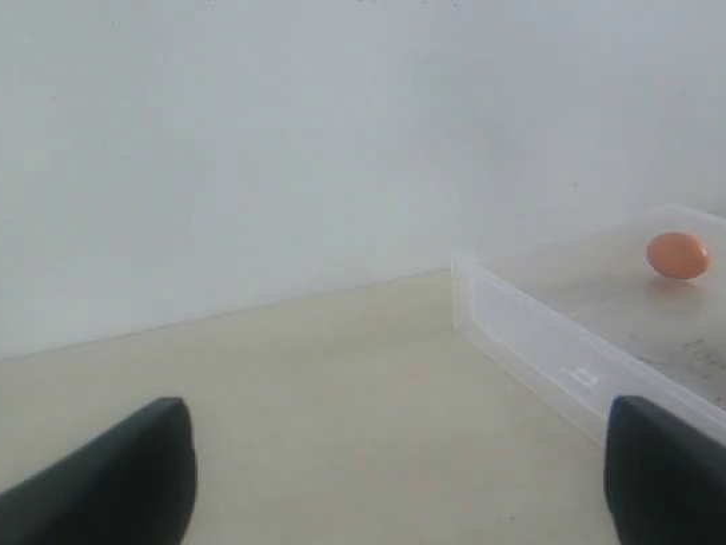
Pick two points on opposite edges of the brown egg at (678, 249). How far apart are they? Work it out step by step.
Actual size ≈ 4.2 cm
Edge pixels: (678, 231), (678, 278)
Size in pixels = 278 − 231 = 47 px
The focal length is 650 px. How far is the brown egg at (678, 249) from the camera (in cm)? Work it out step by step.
Depth = focal length × actual size / size in pixels = 650 × 4.2 / 47 = 58.1 cm
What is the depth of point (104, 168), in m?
0.571
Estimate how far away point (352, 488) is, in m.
0.419
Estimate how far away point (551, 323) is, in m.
0.446
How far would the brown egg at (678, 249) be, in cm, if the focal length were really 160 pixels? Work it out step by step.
Depth = focal length × actual size / size in pixels = 160 × 4.2 / 47 = 14.3 cm
